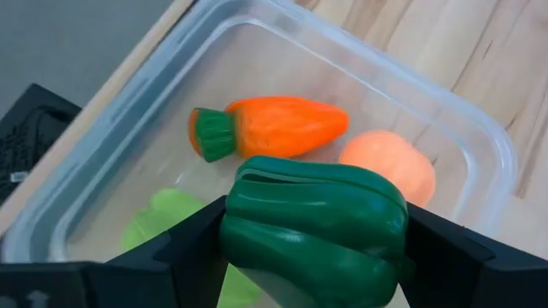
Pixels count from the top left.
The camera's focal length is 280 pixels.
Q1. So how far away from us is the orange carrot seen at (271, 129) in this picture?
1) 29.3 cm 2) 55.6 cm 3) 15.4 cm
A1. 3

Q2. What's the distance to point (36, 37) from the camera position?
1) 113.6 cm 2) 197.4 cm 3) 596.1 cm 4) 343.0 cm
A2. 1

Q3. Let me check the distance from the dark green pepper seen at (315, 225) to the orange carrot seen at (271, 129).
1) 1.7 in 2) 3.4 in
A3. 2

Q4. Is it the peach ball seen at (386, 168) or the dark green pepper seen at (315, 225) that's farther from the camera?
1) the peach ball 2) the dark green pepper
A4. 1

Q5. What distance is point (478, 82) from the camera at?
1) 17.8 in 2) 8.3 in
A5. 2

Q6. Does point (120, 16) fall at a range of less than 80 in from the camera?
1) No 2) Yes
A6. 2

